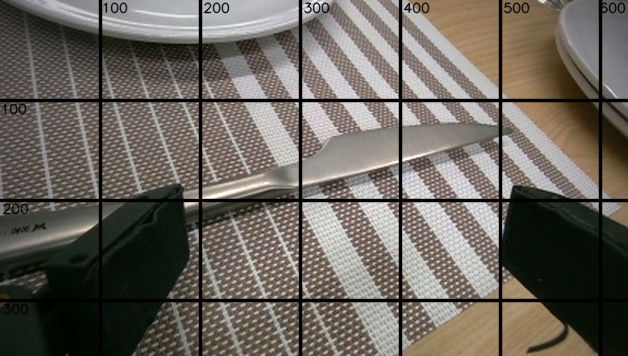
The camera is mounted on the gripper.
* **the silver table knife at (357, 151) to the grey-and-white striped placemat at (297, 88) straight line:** 4.8 centimetres
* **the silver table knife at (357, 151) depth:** 13.8 centimetres
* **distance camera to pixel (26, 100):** 12.5 centimetres
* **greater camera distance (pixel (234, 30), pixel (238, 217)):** pixel (234, 30)
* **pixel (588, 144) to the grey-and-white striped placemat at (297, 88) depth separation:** 2.6 centimetres
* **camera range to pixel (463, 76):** 19.7 centimetres
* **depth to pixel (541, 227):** 7.6 centimetres
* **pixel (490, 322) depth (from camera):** 11.5 centimetres
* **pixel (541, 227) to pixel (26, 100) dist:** 17.6 centimetres
